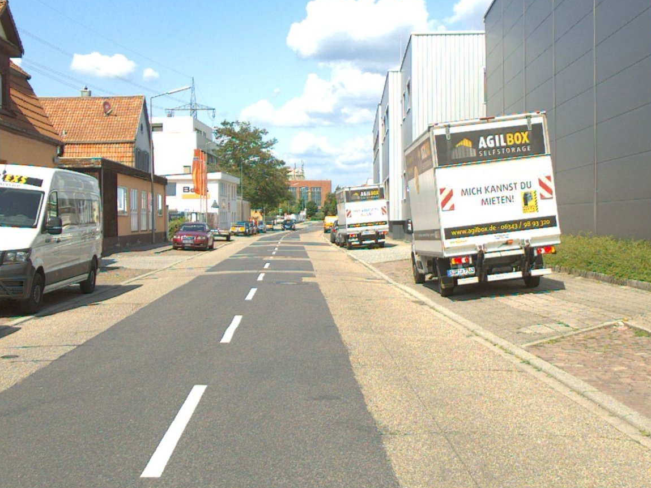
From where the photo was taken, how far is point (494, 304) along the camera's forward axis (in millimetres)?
16488

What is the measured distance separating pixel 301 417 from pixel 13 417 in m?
2.29

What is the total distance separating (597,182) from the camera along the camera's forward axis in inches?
977

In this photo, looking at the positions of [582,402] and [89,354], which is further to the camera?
[89,354]

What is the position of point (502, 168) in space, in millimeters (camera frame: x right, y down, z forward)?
(3352, -1375, 17394)

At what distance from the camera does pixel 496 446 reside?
6.30 metres

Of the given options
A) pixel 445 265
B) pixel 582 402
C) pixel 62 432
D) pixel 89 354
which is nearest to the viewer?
pixel 62 432

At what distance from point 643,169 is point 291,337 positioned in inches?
465

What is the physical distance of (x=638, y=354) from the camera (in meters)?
10.4

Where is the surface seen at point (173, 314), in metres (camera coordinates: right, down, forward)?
(-2.52, 1.11, 15.14)

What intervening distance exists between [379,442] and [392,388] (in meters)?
2.15

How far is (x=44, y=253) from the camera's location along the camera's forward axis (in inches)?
635

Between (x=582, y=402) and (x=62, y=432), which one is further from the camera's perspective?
(x=582, y=402)

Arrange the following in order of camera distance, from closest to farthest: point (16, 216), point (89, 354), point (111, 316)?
1. point (89, 354)
2. point (111, 316)
3. point (16, 216)

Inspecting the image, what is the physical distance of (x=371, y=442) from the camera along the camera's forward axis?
6.27m

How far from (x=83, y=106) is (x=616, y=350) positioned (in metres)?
62.4

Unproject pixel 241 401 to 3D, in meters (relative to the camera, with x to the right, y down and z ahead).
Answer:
(-0.71, 1.27, 7.76)

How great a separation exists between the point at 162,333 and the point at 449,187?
7.05 metres

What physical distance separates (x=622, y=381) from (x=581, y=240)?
54.1ft

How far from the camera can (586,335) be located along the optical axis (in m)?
12.1

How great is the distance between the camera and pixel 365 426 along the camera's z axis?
22.6 feet

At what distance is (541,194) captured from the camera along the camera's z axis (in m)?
17.5

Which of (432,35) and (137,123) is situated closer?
(432,35)
